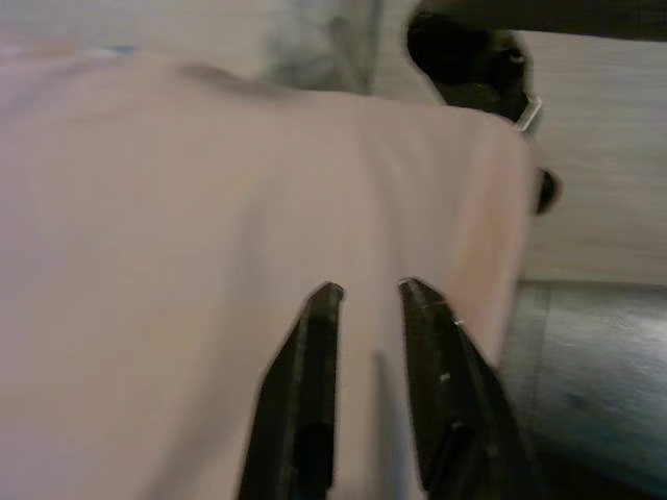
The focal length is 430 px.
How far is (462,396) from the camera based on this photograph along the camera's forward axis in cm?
7.2

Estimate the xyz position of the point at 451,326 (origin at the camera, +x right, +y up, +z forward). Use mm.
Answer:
(24, -16, 87)

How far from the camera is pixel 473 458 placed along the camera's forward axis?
0.221 ft

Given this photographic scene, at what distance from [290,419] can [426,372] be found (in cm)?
2.8

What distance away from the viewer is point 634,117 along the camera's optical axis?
840 mm

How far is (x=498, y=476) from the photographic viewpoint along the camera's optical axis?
62mm

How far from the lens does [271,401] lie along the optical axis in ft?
0.24

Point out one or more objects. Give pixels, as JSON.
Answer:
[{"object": "plain pink cloth", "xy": [156, 230]}]

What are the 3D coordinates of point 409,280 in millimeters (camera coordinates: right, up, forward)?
(18, -8, 106)

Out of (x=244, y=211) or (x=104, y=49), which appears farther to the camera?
(x=104, y=49)

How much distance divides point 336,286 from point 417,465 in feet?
0.14

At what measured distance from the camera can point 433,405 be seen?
0.249ft

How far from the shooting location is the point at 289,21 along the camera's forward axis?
331 millimetres

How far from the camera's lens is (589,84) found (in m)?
0.82

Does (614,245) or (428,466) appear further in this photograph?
(614,245)

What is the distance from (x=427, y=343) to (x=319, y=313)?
24 mm

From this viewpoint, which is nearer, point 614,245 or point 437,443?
point 437,443
